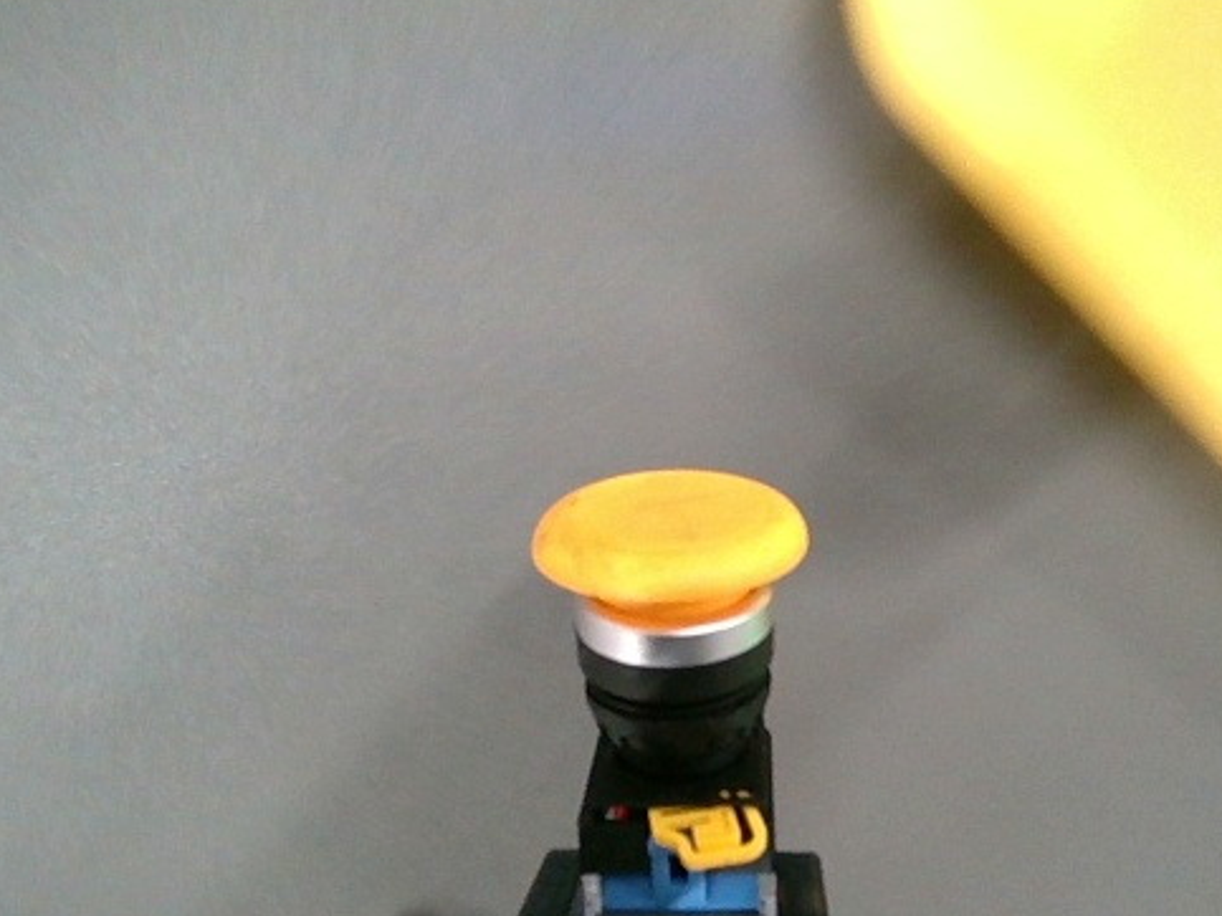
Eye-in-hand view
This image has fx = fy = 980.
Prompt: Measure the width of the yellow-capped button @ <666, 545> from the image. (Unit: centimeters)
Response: About 3.8cm

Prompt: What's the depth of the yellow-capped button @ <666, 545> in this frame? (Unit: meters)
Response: About 0.128m

